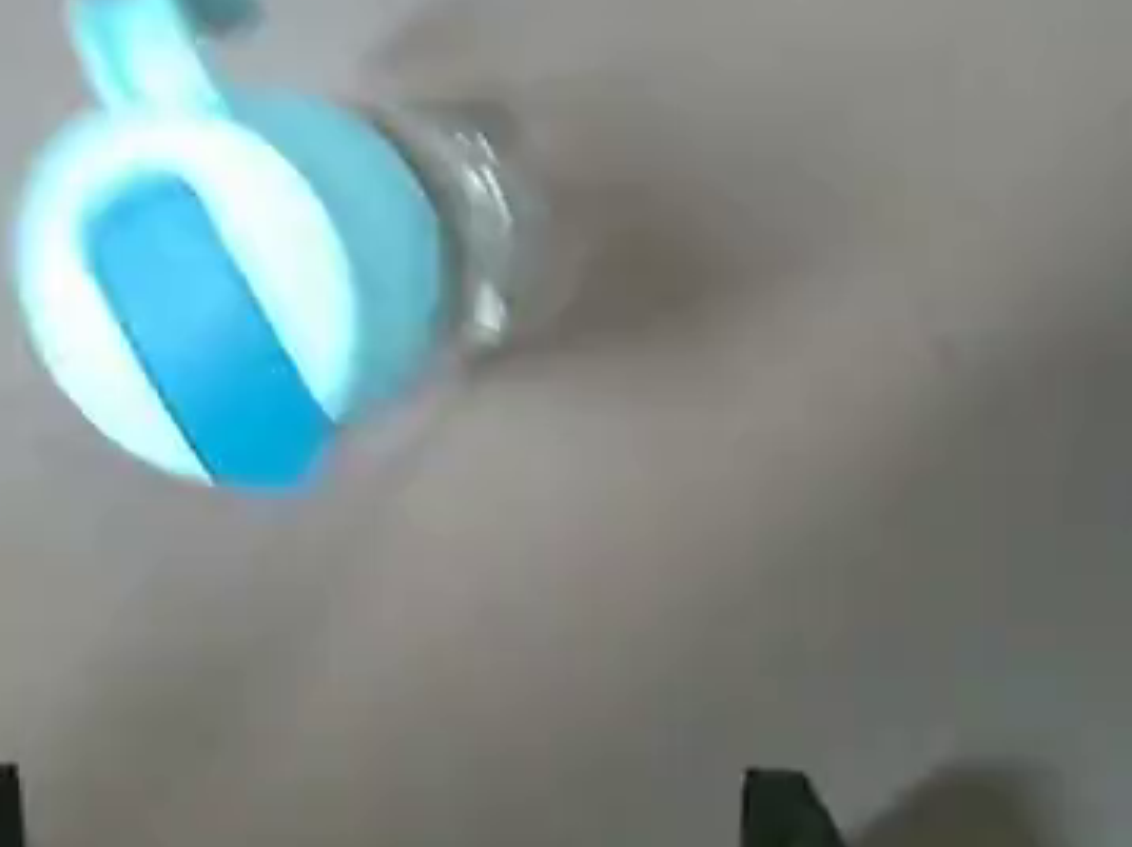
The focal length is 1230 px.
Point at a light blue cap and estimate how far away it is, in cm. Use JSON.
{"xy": [229, 248], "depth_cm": 18.7}
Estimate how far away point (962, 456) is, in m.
0.368
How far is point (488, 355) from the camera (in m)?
0.384
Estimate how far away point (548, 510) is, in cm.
38.9
